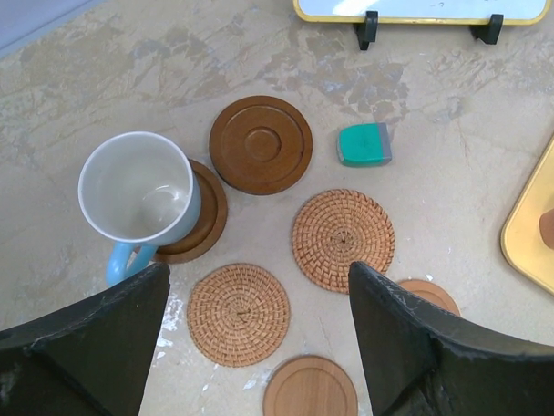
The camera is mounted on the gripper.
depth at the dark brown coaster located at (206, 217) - 35.7 cm.
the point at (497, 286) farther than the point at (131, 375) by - 26.4 cm.
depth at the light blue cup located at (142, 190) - 34.0 cm.
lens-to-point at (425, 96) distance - 41.1 cm.
